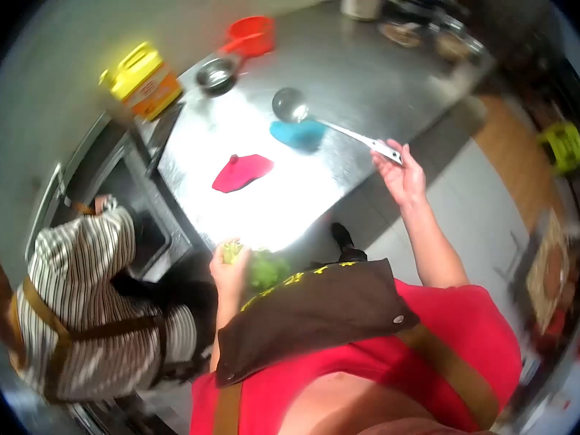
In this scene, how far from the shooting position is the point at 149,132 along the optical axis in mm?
655

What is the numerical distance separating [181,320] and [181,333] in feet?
0.118

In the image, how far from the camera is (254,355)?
222 mm

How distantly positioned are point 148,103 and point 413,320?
0.892m

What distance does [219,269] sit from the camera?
1.259 feet

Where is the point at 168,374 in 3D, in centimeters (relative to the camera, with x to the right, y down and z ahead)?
(-32.5, 40.6, 41.0)

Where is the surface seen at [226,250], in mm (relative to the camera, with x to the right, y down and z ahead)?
(-116, 59, 388)

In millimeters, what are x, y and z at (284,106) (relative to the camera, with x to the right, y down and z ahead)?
(-13, -247, 451)

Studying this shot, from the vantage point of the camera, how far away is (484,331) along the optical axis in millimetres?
137

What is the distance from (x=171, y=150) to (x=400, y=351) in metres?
0.768

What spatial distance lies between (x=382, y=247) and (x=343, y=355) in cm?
113.6

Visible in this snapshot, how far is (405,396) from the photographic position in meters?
0.114

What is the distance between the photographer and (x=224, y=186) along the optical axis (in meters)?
0.600

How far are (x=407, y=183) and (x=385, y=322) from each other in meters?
0.281

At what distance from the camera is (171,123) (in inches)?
25.75

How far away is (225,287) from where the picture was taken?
378 mm

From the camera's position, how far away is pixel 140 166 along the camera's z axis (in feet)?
2.103
